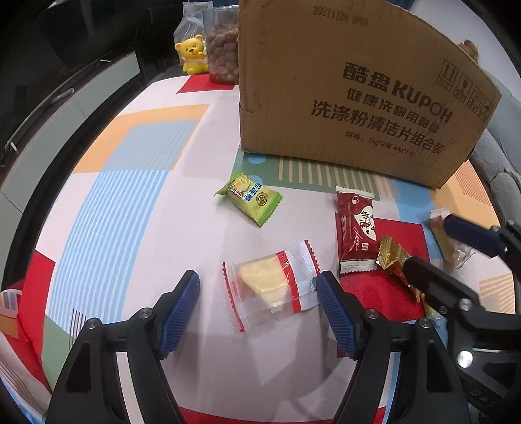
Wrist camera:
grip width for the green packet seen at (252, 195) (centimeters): 2
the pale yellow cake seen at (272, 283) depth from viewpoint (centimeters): 11
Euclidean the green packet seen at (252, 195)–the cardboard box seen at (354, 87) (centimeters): 10
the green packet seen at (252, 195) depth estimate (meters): 0.14
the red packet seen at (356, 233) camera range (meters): 0.12
